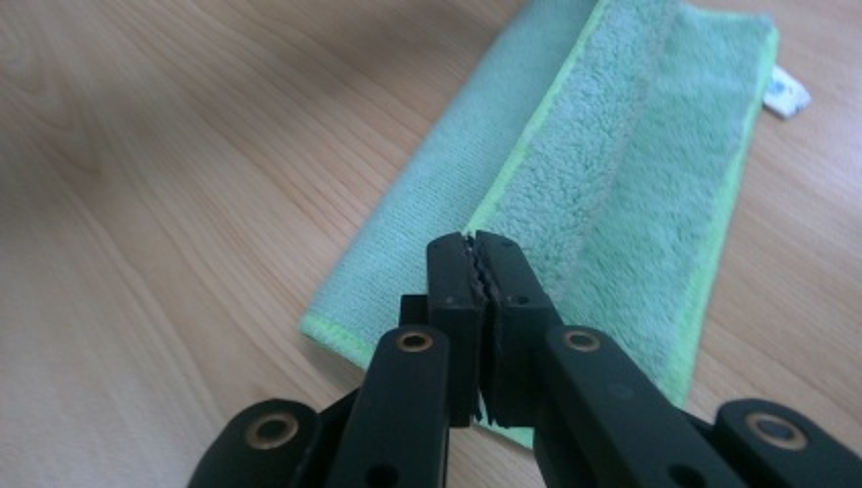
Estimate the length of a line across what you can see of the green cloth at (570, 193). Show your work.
Actual span ~ 12.9 cm
Opposite edges: (417, 153), (724, 233)
Span in pixels = sqrt((724 - 417)**2 + (233 - 153)**2) = 317 px
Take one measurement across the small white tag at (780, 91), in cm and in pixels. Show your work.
Actual span ~ 1.8 cm
Opposite edges: (769, 83), (801, 108)
Span in pixels = sqrt((801 - 769)**2 + (108 - 83)**2) = 41 px
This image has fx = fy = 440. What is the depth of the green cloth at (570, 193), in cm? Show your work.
Distance = focal length * actual span / span in pixels = 440 * 12.9 / 317 = 17.9 cm
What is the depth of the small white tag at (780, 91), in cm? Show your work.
Distance = focal length * actual span / span in pixels = 440 * 1.8 / 41 = 19.3 cm
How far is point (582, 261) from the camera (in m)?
0.170
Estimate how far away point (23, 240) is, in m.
0.191
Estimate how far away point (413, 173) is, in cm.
19.1
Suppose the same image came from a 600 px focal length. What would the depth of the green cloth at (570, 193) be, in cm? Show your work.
Distance = focal length * actual span / span in pixels = 600 * 12.9 / 317 = 24.4 cm
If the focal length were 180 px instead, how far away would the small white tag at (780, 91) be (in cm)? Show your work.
Distance = focal length * actual span / span in pixels = 180 * 1.8 / 41 = 7.9 cm
